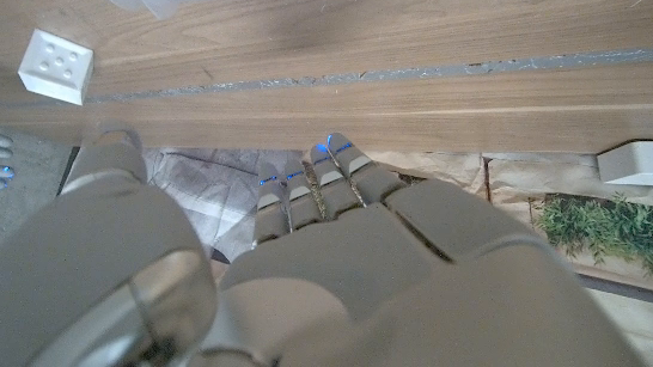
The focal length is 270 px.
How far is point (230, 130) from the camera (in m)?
0.54
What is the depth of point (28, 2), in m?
0.27
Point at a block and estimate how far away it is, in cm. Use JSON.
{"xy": [55, 62], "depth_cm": 30.8}
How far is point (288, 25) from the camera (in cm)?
25.1
